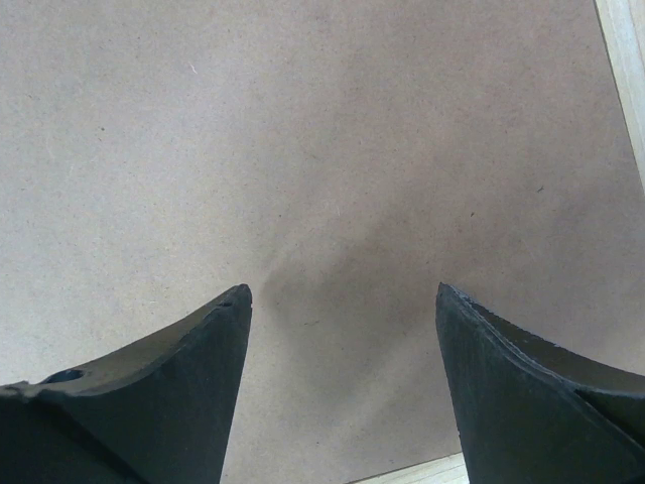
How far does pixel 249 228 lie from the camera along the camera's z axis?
0.17 m

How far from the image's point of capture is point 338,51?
6.04 inches

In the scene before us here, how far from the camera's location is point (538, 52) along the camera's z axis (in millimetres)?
147

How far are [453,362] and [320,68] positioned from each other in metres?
0.11

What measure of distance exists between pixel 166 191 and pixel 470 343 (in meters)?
0.12

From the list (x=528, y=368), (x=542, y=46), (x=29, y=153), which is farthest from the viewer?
(x=29, y=153)

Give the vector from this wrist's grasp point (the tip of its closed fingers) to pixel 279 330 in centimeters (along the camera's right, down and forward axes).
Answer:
(-2.4, 1.7, 2.5)

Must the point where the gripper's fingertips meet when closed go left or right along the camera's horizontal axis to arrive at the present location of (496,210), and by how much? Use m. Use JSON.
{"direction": "right", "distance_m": 0.058}

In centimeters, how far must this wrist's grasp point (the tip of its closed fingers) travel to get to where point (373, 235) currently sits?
2.9

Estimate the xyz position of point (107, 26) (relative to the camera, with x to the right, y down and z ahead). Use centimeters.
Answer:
(-7.5, -7.6, 15.6)

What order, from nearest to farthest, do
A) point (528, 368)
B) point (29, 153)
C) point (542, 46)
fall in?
point (528, 368) → point (542, 46) → point (29, 153)

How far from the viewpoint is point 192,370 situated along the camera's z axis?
9.5 cm

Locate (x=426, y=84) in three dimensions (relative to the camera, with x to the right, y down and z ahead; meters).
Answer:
(0.037, -0.056, 0.153)

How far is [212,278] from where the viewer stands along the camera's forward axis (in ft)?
0.56

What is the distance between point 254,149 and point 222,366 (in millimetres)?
81

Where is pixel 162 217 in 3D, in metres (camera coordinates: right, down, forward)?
(-0.060, -0.009, 0.168)

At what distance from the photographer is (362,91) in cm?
15.5

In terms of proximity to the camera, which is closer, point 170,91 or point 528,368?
point 528,368

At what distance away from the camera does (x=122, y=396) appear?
67mm

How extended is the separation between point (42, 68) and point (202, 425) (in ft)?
0.46

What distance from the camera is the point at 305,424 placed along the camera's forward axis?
181mm

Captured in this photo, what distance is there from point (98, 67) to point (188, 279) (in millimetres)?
83

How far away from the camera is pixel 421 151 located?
15.8 cm

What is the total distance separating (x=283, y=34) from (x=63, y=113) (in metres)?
0.09

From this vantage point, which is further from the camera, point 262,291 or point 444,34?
point 262,291

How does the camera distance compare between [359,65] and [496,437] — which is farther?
[359,65]

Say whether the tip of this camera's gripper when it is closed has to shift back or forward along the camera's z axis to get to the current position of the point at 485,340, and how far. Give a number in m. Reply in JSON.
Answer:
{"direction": "back", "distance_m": 0.054}
